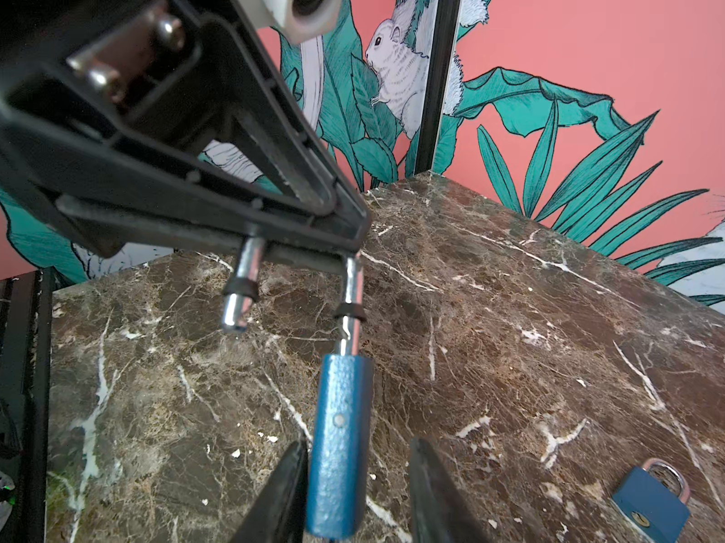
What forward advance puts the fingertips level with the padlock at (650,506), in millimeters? 71 mm
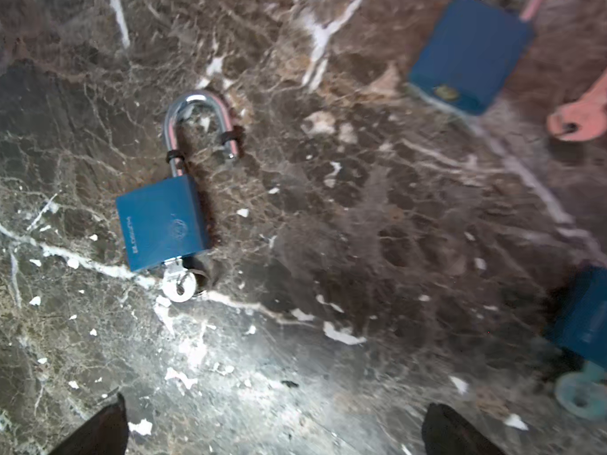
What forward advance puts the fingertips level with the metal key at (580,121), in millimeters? 76 mm
